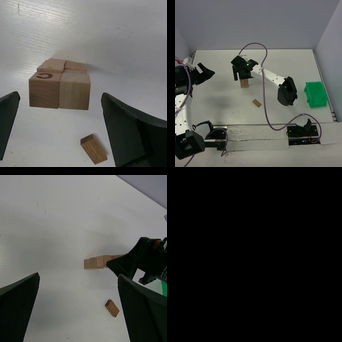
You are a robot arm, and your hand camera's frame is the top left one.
Left or right of the gripper: the loose block at <93, 149>?
A: right B: left
-> A
Need depth of the wood block tower at <58, 85> from the camera.
A: 13.7 centimeters B: 4.8 centimeters C: 23.3 centimeters D: 8.1 centimeters
-> A
